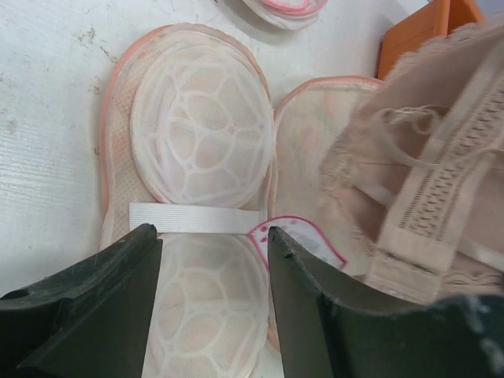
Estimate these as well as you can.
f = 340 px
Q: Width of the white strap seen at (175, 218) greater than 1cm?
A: Yep
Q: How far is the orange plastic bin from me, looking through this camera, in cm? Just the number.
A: 42.7
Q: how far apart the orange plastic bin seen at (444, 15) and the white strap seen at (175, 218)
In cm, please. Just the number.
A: 43.2
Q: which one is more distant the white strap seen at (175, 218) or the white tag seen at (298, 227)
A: white tag
